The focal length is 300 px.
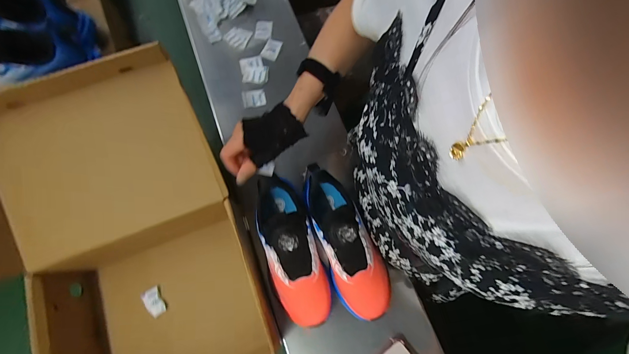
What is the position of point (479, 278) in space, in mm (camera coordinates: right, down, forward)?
(138, 85, 250)

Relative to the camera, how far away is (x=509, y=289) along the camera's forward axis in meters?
0.237

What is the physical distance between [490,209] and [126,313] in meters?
0.584

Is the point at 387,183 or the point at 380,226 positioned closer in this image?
the point at 387,183

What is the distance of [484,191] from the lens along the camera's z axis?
0.665 feet

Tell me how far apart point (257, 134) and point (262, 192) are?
0.111 metres

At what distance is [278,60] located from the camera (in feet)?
2.081

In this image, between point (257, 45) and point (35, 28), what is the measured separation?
354 millimetres

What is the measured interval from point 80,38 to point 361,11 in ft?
1.409

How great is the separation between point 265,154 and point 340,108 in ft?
0.609

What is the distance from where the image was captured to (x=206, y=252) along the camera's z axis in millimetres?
548

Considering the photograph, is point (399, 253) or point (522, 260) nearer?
point (522, 260)

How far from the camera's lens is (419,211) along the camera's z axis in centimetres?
26.9

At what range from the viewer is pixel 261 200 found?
479 mm

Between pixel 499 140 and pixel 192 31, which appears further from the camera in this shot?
pixel 192 31

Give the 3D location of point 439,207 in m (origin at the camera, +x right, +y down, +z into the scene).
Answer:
(0.103, 0.025, 0.247)

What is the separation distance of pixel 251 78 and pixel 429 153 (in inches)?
18.61

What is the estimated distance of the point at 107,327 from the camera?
1.670ft

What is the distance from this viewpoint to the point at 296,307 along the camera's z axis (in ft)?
1.469

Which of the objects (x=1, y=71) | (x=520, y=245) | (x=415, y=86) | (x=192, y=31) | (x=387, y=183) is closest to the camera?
(x=520, y=245)

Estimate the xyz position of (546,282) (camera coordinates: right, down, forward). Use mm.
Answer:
(166, 76, 214)

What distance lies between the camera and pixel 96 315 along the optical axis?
50.5 centimetres

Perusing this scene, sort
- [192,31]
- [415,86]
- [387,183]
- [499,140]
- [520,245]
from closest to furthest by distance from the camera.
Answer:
[499,140], [520,245], [415,86], [387,183], [192,31]
